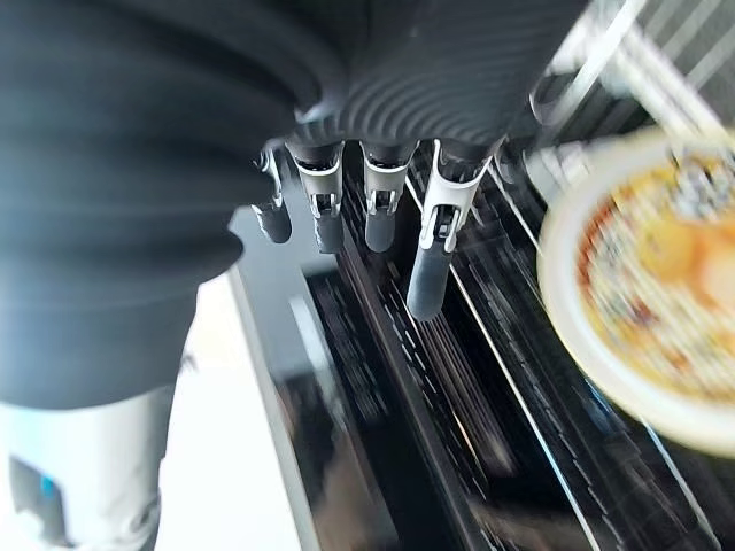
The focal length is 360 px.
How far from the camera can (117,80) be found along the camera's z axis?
3.9 cm

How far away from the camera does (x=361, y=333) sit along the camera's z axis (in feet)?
1.059

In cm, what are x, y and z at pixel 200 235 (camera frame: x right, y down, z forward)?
(-2.5, -1.0, 6.1)

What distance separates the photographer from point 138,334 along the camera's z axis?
0.073 metres

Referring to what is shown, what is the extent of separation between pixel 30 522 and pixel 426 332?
28.2 cm

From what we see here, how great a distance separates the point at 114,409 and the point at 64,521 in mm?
76

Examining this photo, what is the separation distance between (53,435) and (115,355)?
49 millimetres

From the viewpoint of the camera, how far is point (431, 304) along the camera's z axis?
0.150 meters

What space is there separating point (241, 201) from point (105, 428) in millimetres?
79

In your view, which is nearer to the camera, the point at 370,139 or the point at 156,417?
the point at 370,139

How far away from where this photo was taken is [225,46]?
4.3cm

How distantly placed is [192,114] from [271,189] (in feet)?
0.079

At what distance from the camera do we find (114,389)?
0.079 metres

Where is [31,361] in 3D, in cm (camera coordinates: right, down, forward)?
(-6.0, 1.2, 6.7)

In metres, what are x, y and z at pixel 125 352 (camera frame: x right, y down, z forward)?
(-0.047, 0.012, 0.075)

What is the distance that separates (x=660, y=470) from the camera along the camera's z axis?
296 millimetres

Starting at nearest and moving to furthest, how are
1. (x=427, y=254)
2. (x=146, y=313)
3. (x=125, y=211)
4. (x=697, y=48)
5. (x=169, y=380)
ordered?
(x=125, y=211), (x=146, y=313), (x=169, y=380), (x=427, y=254), (x=697, y=48)

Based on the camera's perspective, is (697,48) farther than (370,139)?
Yes

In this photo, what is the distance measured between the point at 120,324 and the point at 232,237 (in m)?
0.027

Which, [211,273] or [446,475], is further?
[446,475]

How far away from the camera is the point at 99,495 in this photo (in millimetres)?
113

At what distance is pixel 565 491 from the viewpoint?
0.962 feet

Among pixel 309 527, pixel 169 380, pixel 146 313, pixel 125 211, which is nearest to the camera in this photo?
pixel 125 211
